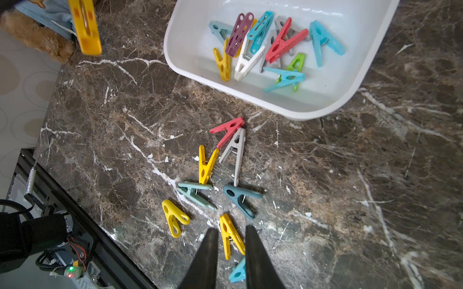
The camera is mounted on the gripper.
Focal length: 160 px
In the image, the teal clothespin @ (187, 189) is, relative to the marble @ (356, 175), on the left.
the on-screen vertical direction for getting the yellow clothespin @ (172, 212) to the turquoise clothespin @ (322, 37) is up
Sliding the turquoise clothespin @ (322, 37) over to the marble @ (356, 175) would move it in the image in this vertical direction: down.
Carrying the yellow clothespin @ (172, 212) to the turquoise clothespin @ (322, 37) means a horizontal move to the right in the frame.
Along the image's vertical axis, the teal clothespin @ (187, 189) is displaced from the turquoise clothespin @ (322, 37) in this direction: down.
